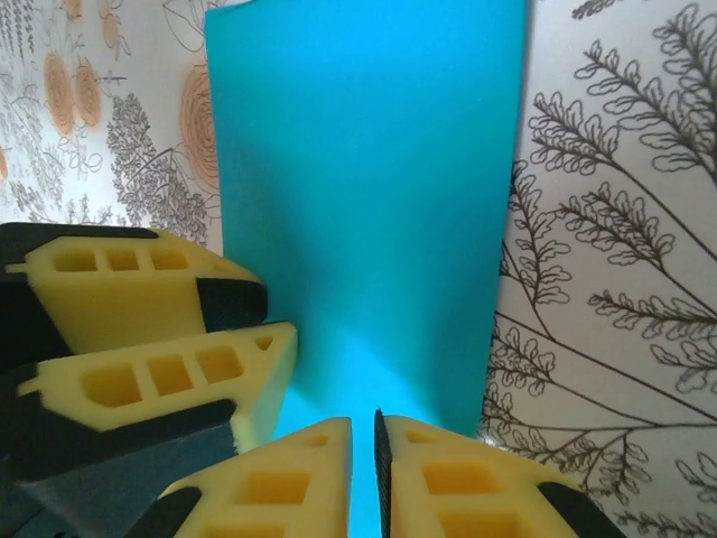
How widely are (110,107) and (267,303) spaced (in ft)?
0.402

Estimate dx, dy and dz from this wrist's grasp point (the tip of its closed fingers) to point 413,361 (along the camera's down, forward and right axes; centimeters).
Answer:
(-1.4, 1.1, 1.1)

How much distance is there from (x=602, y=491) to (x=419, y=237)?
0.196 feet

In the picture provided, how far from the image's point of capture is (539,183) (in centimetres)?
7.6

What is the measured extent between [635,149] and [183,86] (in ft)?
0.444

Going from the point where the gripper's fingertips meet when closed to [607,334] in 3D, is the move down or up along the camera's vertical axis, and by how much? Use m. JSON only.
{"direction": "up", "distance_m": 0.024}

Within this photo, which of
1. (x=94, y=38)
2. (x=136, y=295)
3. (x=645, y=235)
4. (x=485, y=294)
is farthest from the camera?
(x=94, y=38)

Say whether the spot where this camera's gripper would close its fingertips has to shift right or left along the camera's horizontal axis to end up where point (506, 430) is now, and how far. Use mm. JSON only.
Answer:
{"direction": "right", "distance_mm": 29}

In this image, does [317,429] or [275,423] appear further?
[275,423]

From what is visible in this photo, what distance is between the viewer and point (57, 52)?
0.214 metres

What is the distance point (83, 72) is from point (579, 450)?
0.239 metres

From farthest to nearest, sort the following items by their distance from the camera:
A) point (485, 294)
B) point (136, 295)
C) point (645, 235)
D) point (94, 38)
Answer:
1. point (94, 38)
2. point (136, 295)
3. point (485, 294)
4. point (645, 235)

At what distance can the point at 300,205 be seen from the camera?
118mm

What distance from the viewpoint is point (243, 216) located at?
0.137 meters

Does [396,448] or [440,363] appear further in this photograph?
[440,363]

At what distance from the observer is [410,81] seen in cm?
8.8

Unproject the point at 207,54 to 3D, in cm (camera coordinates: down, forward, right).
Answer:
(-6.5, 13.1, -4.6)

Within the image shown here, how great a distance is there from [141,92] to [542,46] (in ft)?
0.495

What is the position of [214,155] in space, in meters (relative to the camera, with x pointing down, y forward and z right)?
(-0.037, 0.142, -0.048)

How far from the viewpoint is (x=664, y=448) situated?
72mm

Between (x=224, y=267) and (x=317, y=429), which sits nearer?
(x=317, y=429)

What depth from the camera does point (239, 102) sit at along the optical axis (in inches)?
4.98

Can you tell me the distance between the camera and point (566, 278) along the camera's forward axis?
77 mm

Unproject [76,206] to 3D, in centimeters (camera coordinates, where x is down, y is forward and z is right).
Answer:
(-3.5, 24.7, -16.3)

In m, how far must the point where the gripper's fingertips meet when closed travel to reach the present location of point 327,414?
0.040

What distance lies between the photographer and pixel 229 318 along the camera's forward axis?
0.139 metres

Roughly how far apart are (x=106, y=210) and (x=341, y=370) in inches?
6.44
